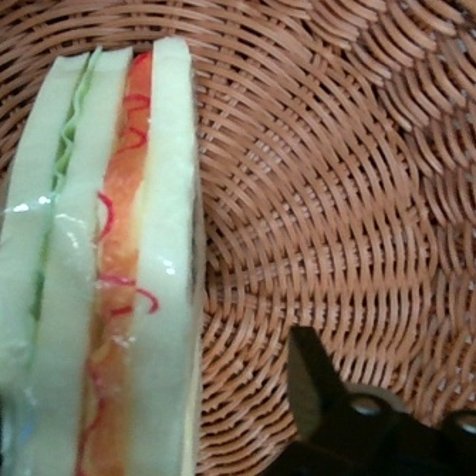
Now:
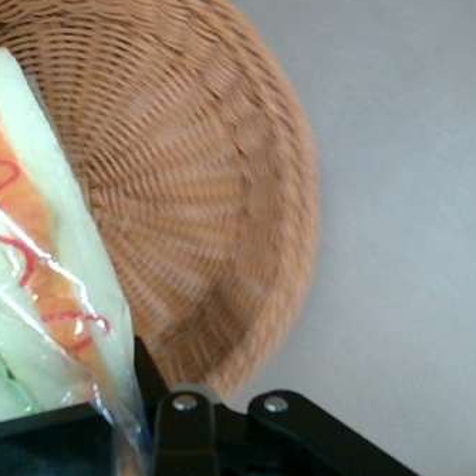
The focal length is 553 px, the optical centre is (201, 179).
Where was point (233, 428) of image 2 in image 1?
on the gripper
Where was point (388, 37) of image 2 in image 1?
out of view
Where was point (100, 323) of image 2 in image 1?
moved
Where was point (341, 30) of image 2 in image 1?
out of view
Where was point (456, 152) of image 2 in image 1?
out of view
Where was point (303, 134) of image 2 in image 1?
out of view
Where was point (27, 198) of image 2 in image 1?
moved
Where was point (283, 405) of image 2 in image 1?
on the gripper
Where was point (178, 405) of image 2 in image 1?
on the gripper
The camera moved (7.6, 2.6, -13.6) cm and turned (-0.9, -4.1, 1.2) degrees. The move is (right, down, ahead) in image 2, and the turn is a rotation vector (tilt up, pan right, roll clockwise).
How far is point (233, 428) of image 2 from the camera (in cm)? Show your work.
In image 1: it moves with the camera, so can't triangulate
Depth by eye ≈ 11.3 cm
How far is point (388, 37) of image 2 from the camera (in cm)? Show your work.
In image 1: out of view, so can't triangulate
Depth by eye ≈ 32.8 cm
